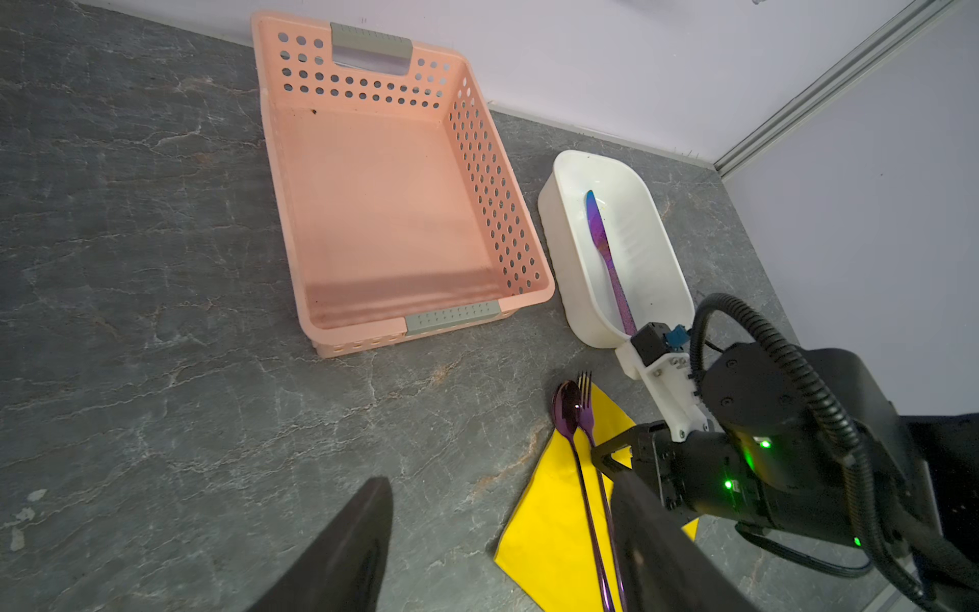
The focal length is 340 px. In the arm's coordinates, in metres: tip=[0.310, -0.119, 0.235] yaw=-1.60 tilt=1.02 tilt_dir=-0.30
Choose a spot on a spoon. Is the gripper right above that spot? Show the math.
Spoon: at (565, 408)
Going straight down, the gripper lands at: (377, 502)
Error right in the image ≈ 0.175 m
Error up in the image ≈ 0.079 m
Image right, in the arm's axes = (cos(yaw), sin(yaw)) = (cos(-1.60), sin(-1.60)) = (-0.029, -1.000)
Image up, in the arm's axes = (-sin(yaw), cos(yaw)) = (1.000, -0.029)
Move = error right × image right + error up × image up = 0.175 × (-0.029, -1.000) + 0.079 × (1.000, -0.029) = (0.074, -0.177) m
Goal = tip + move = (0.310, -0.119) + (0.074, -0.177) = (0.384, -0.296) m
Distance to move = √(0.074² + (-0.177)²) = 0.192 m
Lined up (within 0.02 m)? 0.192 ≥ 0.02, so no
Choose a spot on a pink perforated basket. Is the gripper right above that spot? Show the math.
Pink perforated basket: at (392, 211)
Going straight down, the gripper lands at: (377, 502)
Error right in the image ≈ -0.026 m (as if seen from straight overhead; perspective puts the point's pixel right of the landing spot)
Error up in the image ≈ 0.259 m
Image right, in the arm's axes = (cos(yaw), sin(yaw)) = (cos(-1.60), sin(-1.60)) = (-0.029, -1.000)
Image up, in the arm's axes = (-sin(yaw), cos(yaw)) = (1.000, -0.029)
Move = error right × image right + error up × image up = -0.026 × (-0.029, -1.000) + 0.259 × (1.000, -0.029) = (0.260, 0.018) m
Goal = tip + move = (0.310, -0.119) + (0.260, 0.018) = (0.570, -0.101) m
Distance to move = √(0.260² + 0.018²) = 0.261 m
Lined up (within 0.02 m)? 0.261 ≥ 0.02, so no
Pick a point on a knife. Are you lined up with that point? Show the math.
Knife: at (607, 254)
Going straight down, the gripper lands at: (377, 502)
Error right in the image ≈ 0.263 m
Error up in the image ≈ 0.282 m
Image right, in the arm's axes = (cos(yaw), sin(yaw)) = (cos(-1.60), sin(-1.60)) = (-0.029, -1.000)
Image up, in the arm's axes = (-sin(yaw), cos(yaw)) = (1.000, -0.029)
Move = error right × image right + error up × image up = 0.263 × (-0.029, -1.000) + 0.282 × (1.000, -0.029) = (0.274, -0.271) m
Goal = tip + move = (0.310, -0.119) + (0.274, -0.271) = (0.584, -0.390) m
Distance to move = √(0.274² + (-0.271)²) = 0.385 m
Lined up (within 0.02 m)? 0.385 ≥ 0.02, so no
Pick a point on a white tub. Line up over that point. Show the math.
White tub: at (561, 254)
Going straight down, the gripper lands at: (377, 502)
Error right in the image ≈ 0.170 m
Error up in the image ≈ 0.243 m
Image right, in the arm's axes = (cos(yaw), sin(yaw)) = (cos(-1.60), sin(-1.60)) = (-0.029, -1.000)
Image up, in the arm's axes = (-sin(yaw), cos(yaw)) = (1.000, -0.029)
Move = error right × image right + error up × image up = 0.170 × (-0.029, -1.000) + 0.243 × (1.000, -0.029) = (0.238, -0.177) m
Goal = tip + move = (0.310, -0.119) + (0.238, -0.177) = (0.548, -0.296) m
Distance to move = √(0.238² + (-0.177)²) = 0.297 m
Lined up already (within 0.02 m)? 0.297 ≥ 0.02, so no
